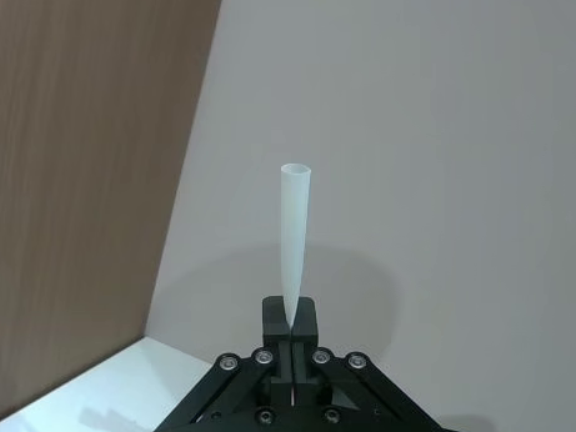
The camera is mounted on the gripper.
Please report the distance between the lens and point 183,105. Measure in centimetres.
70.1 centimetres, roughly.
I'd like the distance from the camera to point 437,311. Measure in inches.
Roughly 27.0 inches from the viewpoint.
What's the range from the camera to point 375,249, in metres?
0.696 metres from the camera.
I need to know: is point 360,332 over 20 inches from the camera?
Yes.
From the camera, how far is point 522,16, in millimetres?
Maybe 603 millimetres.
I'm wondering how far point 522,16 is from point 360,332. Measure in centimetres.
Around 46.7 centimetres.
